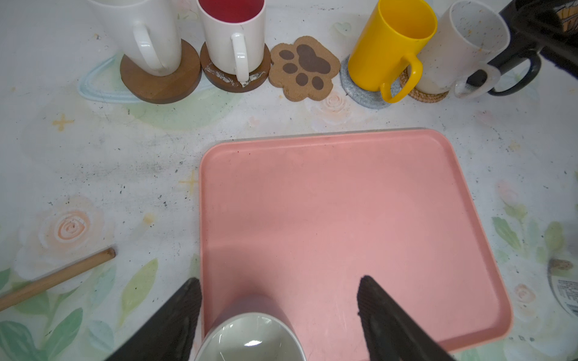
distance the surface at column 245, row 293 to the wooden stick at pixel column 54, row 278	0.197 metres
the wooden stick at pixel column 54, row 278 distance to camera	0.204 metres
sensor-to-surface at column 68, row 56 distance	0.279 metres
